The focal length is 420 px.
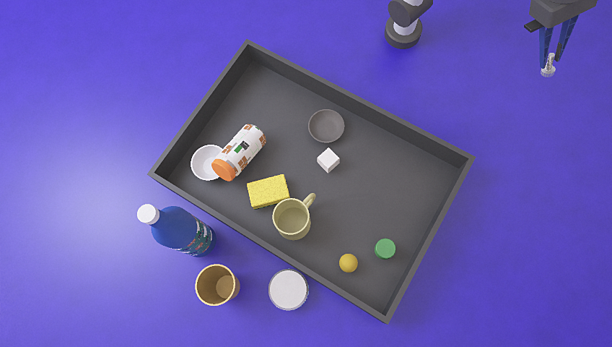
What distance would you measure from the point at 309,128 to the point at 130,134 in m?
0.445

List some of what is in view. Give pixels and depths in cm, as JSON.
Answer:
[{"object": "mug", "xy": [293, 217], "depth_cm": 96.4}, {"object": "bowl", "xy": [326, 126], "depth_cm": 102.6}, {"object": "cube", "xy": [328, 160], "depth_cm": 96.6}, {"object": "bolt", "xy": [548, 68], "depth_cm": 79.6}]

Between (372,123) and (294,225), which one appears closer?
(294,225)

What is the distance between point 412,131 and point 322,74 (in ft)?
0.928

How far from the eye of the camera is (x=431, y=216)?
954 mm

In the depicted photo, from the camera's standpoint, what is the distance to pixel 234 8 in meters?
1.147

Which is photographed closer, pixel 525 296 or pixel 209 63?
pixel 525 296

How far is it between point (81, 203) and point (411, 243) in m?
0.771

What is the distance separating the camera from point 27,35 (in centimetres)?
115.2

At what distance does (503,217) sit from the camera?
3.113 feet

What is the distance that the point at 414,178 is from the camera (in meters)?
0.982

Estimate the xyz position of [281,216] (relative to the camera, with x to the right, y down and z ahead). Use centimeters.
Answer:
(-5.5, 9.8, 96.6)

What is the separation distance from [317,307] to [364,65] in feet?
1.966

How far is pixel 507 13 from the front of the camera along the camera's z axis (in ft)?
3.621

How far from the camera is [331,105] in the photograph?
1.046 metres

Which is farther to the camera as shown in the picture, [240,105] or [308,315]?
[240,105]

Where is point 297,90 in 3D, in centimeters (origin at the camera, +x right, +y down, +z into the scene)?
(-2.1, -20.9, 106.3)

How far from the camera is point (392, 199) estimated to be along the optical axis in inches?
38.18
